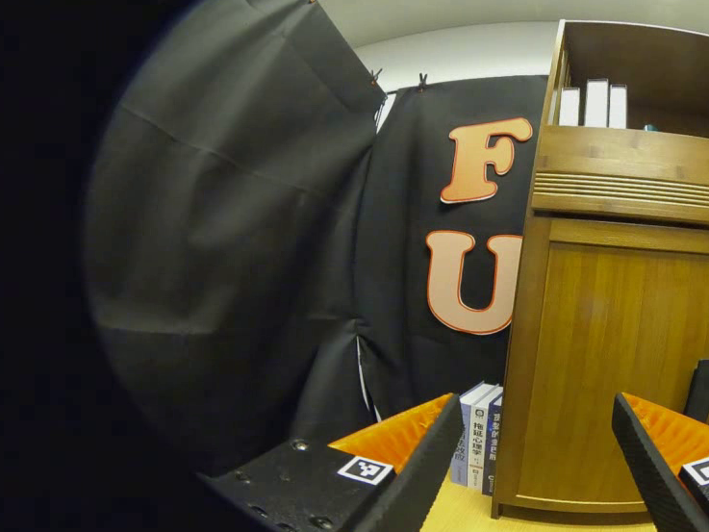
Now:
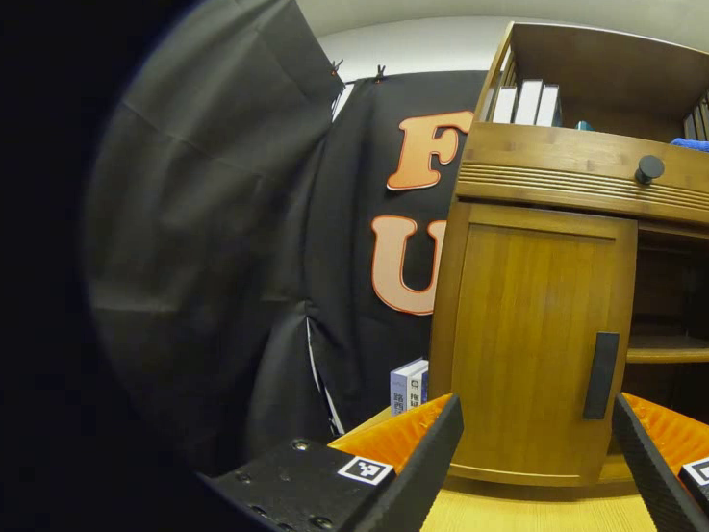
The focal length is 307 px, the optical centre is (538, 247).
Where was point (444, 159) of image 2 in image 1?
[501, 169]
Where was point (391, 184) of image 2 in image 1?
[444, 197]
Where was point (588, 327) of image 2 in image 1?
[685, 350]
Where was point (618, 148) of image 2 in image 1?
[705, 152]
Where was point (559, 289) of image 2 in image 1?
[655, 312]
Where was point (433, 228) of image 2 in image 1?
[494, 243]
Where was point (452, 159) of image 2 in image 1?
[510, 169]
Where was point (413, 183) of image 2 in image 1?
[468, 195]
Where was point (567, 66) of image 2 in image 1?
[627, 66]
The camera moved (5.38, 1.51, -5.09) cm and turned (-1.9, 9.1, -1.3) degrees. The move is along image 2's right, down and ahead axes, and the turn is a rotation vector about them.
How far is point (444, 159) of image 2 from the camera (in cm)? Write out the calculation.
In image 1: (501, 169)
Lens distortion: too large to triangulate
Estimated depth ≈ 85.7 cm
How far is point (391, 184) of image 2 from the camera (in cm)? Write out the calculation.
In image 1: (444, 197)
Lens distortion: too large to triangulate
Estimated depth ≈ 84.5 cm
